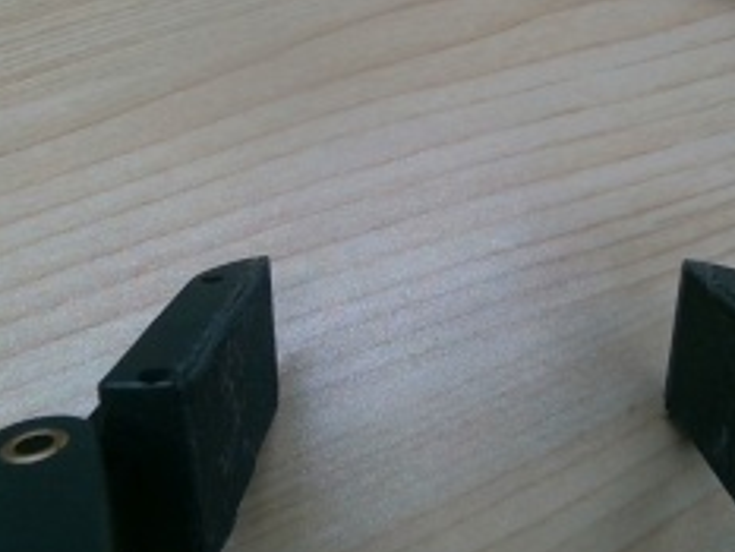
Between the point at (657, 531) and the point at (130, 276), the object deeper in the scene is the point at (130, 276).
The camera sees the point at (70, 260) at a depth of 12.1 cm.
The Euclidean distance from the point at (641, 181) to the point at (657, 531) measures 6.3 cm.
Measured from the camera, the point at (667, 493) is 9.7 cm away.
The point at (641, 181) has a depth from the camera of 12.5 cm.
